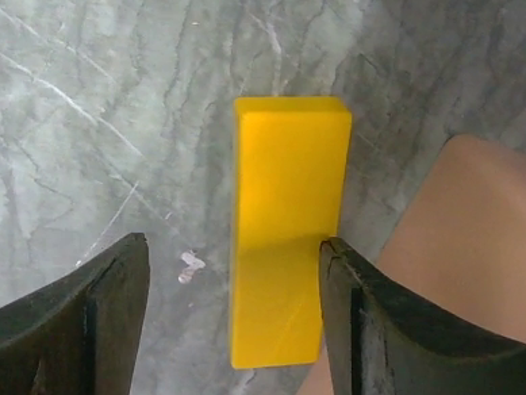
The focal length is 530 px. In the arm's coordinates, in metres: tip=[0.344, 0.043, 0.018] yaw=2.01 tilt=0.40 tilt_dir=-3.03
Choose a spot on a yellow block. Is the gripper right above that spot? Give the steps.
Yellow block: pixel (292, 140)
Going straight down, the gripper lands at: (242, 240)
Gap right in the image ≈ 0.013 m
Gap up in the image ≈ 0.032 m
Image right, in the arm's axes = (cos(yaw), sin(yaw)) = (cos(2.01), sin(2.01)) = (-0.425, 0.905)
Image up, in the arm's axes = (-sin(yaw), cos(yaw)) = (-0.905, -0.425)
Move = gap right × image right + gap up × image up = 0.013 × (-0.425, 0.905) + 0.032 × (-0.905, -0.425) = (-0.034, -0.002) m
New position = tip + move = (0.344, 0.043) + (-0.034, -0.002) = (0.310, 0.041) m
Length of the move = √((-0.034)² + (-0.002)²) = 0.034 m
Lined up (within 0.02 m)? 0.034 ≥ 0.02, so no
